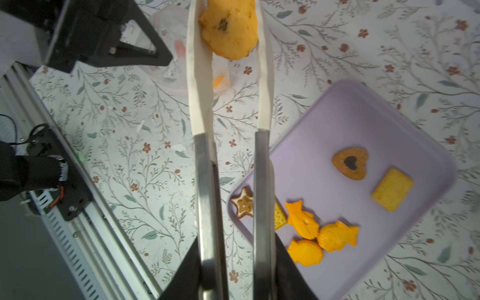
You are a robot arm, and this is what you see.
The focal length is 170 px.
<question>Tell me the actual length of the yellow square at (392, 190). Answer in cm. Round it. Answer in JSON.</question>
<answer>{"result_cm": 6}</answer>
<question>What's the camera depth reading for the yellow square at (392, 190) in cm? Round it. Answer in JSON.</question>
<answer>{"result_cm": 26}</answer>
